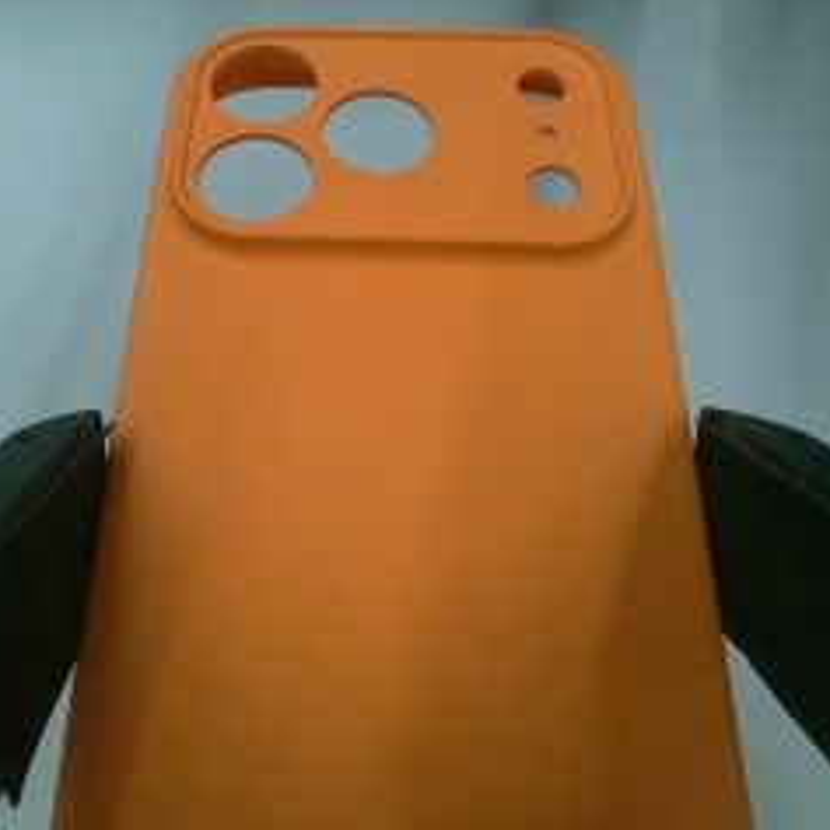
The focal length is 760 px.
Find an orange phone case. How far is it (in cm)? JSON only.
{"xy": [404, 639], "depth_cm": 7.9}
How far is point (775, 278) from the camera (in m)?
0.198
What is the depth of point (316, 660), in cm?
7.8
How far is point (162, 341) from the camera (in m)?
0.093
